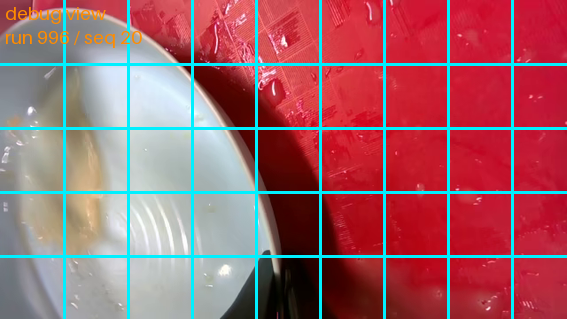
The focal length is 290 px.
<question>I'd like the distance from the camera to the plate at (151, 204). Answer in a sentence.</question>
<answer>It's roughly 116 millimetres from the lens.</answer>
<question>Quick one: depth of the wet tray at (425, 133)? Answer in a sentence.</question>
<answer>The depth is 76 millimetres.</answer>
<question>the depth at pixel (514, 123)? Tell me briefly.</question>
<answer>About 68 millimetres from the camera.</answer>
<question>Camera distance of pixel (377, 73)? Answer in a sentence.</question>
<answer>It's about 80 millimetres away.</answer>
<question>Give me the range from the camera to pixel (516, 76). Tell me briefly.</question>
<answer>Looks like 67 millimetres.</answer>
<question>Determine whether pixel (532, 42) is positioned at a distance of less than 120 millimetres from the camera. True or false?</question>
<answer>True.</answer>
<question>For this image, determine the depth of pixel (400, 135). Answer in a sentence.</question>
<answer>It's 79 millimetres away.</answer>
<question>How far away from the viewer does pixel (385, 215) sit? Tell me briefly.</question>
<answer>83 millimetres.</answer>
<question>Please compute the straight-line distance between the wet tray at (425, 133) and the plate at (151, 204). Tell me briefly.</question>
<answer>About 102 millimetres, straight-line.</answer>
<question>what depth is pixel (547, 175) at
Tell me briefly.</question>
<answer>Around 67 millimetres.</answer>
